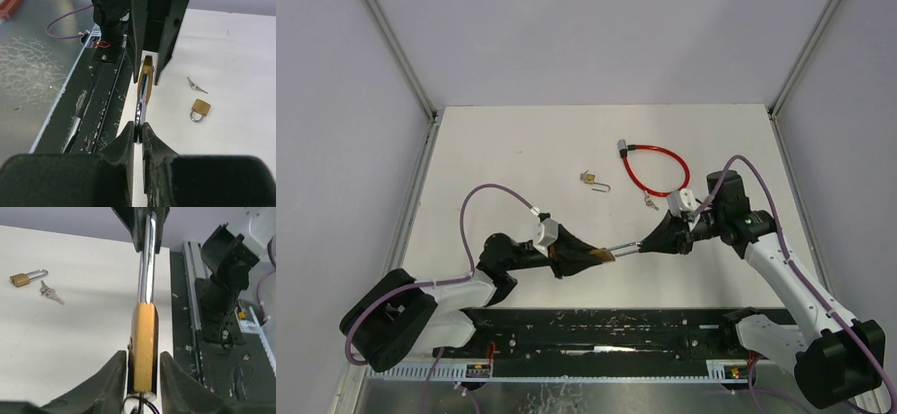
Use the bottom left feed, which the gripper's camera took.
**Q: how far are the fingertips from the chrome shackle at pixel [149, 257]?**
6.5 centimeters

